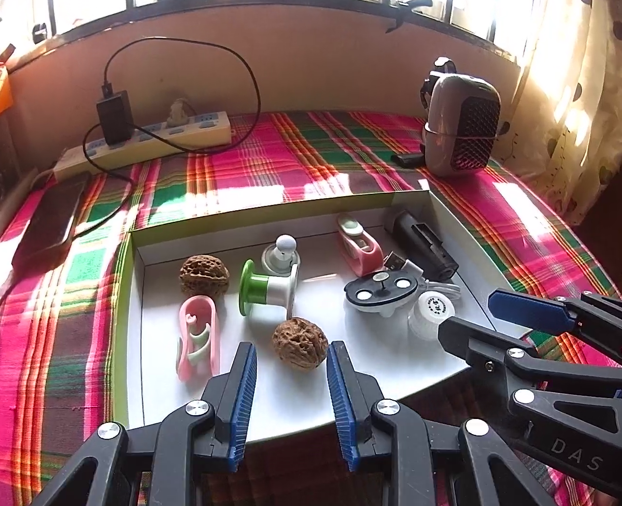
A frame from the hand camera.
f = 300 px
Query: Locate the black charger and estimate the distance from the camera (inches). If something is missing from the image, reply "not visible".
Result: column 114, row 115, 11.6 inches
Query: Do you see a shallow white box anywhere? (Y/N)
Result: Y
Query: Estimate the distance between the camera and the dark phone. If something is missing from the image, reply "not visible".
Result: Roughly 8.4 inches from the viewpoint.
